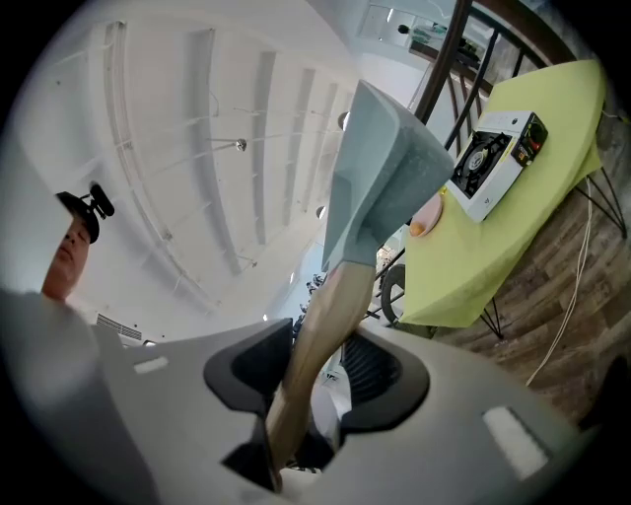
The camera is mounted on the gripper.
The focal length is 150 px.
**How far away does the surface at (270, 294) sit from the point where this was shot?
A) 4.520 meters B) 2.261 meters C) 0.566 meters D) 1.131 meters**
A

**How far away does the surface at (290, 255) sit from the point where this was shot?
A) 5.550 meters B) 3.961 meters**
A

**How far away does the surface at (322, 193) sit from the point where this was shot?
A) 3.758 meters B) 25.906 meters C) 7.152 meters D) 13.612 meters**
C

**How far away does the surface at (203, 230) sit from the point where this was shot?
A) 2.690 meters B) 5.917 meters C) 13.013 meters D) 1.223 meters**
A

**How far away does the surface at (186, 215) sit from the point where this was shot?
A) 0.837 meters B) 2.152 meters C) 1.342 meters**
B

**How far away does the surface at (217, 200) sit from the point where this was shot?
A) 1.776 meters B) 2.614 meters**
B

